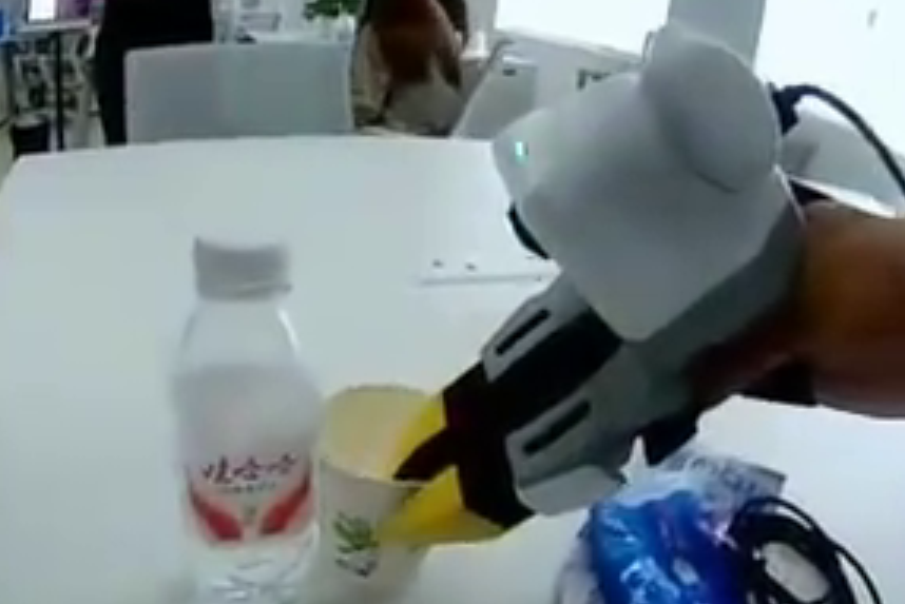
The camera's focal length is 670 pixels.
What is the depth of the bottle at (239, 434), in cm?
23.6
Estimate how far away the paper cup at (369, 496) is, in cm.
31.2
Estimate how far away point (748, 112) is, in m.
0.131
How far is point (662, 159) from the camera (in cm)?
14.3
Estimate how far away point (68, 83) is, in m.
3.455
